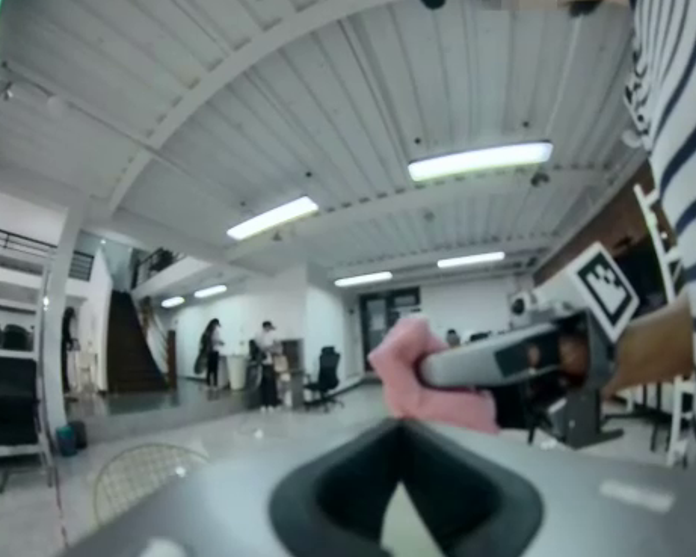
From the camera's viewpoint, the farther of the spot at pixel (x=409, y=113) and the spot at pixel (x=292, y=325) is the spot at pixel (x=292, y=325).
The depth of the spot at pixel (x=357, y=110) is 1.69 metres.
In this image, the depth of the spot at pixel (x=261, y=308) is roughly 4.83 metres.
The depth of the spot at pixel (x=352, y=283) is 4.95 metres.
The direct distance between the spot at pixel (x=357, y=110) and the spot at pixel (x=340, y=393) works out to 4.93 metres.
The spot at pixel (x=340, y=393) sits 4.69 metres from the camera.
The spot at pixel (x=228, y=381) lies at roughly 4.68 metres from the camera.
